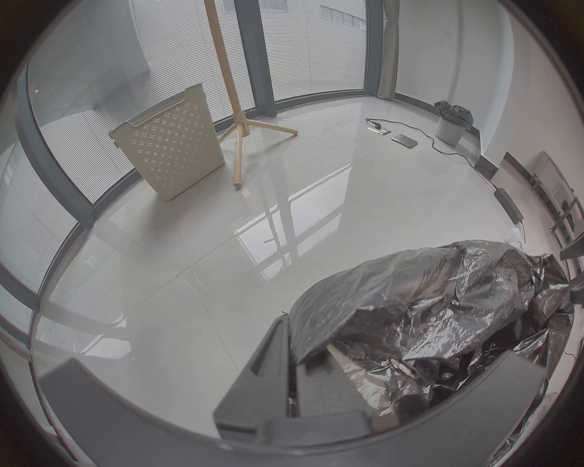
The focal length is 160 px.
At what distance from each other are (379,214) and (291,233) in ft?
0.84

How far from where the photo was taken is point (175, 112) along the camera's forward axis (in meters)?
0.36

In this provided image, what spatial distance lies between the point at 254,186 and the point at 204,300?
383mm

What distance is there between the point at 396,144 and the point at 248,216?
797 millimetres

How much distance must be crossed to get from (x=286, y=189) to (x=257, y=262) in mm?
257

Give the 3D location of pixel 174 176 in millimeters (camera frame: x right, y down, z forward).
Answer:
(-447, -223, 498)

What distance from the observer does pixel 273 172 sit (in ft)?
1.83

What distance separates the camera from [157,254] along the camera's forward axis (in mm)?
403

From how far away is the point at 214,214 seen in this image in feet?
1.54

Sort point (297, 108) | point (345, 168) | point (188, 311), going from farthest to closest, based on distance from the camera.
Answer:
point (297, 108) > point (345, 168) > point (188, 311)

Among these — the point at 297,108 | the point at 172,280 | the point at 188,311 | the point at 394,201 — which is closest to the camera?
the point at 188,311

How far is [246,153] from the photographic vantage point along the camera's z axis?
26.41 inches

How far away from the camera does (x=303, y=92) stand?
3.546 feet

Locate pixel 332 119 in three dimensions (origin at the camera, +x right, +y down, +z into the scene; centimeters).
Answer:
(26.9, -73.8, 85.5)

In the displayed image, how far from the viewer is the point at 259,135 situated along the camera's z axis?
30.65 inches

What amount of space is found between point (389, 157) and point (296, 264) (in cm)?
62.2

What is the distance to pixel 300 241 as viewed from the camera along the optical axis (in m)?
0.39

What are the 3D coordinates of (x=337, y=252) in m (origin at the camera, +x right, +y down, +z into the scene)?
(0.110, 0.043, 0.361)

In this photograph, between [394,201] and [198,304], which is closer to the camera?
[198,304]

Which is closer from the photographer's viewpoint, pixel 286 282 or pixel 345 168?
pixel 286 282

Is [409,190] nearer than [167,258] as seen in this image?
No

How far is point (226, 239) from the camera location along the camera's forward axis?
411 mm

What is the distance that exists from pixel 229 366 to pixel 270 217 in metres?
0.37
